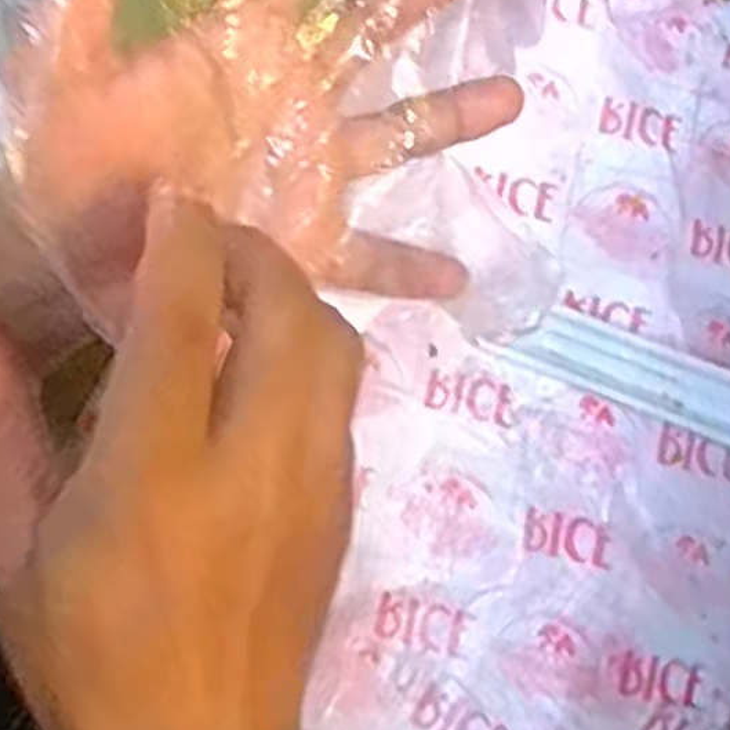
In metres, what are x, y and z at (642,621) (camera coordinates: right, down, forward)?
(0.105, 0.095, 0.415)

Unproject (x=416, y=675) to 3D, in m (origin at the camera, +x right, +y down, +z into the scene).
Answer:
(0.019, 0.111, 0.409)

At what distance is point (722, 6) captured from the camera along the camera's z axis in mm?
434

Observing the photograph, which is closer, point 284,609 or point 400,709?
point 284,609

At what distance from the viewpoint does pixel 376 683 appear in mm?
409

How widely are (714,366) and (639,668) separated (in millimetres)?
118

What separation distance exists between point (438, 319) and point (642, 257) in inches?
3.47

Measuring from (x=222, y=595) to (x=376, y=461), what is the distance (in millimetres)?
182

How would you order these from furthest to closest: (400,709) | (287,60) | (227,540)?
(400,709), (287,60), (227,540)

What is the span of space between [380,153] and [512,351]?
15.5 centimetres

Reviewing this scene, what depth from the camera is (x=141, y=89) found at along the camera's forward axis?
0.25m

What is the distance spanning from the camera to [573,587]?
1.354 ft

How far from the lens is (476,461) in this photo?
418 mm

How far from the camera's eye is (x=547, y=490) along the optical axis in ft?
1.36

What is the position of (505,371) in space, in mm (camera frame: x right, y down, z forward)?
(56, 2, 422)

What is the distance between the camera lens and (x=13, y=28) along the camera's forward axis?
0.752 feet

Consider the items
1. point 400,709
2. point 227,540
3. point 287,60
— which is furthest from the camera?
point 400,709

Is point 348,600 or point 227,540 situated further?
point 348,600

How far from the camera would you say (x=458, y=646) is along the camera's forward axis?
40.9cm

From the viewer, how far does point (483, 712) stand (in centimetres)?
40.6

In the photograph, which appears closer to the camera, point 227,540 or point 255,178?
point 227,540

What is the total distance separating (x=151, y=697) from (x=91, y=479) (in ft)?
0.15

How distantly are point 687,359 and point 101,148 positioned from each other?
0.26 metres
